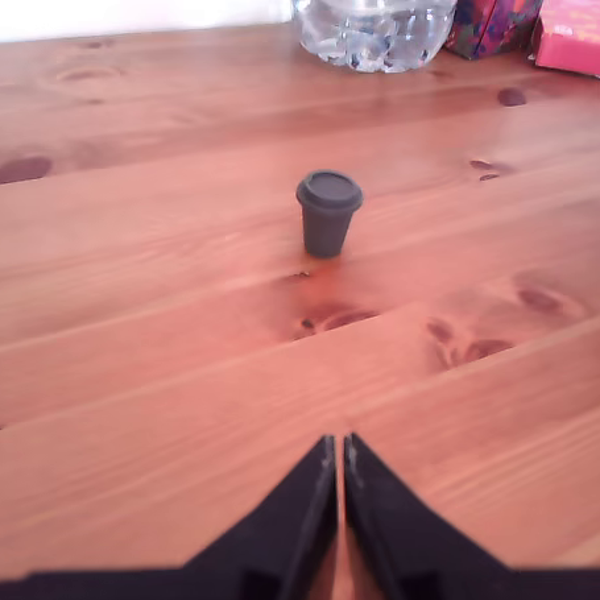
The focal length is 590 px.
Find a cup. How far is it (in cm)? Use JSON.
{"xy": [329, 197], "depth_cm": 31.5}
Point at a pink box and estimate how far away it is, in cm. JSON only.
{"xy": [580, 36], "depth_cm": 57.1}
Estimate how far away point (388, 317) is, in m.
0.31
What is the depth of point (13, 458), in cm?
23.3
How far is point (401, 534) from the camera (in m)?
0.08
